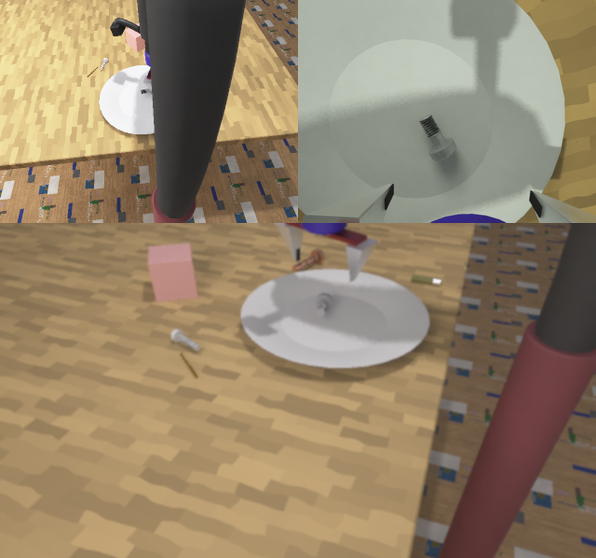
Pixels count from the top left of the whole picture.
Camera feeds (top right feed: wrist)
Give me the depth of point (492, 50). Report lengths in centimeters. 16.8 centimeters
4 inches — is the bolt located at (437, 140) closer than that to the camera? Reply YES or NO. NO
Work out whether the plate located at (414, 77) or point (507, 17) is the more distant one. the plate located at (414, 77)
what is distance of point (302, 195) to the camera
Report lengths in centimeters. 19.5 centimeters
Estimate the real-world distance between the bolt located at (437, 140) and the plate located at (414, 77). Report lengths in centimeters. 5.4 centimeters
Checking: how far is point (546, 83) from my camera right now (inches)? 6.5 inches
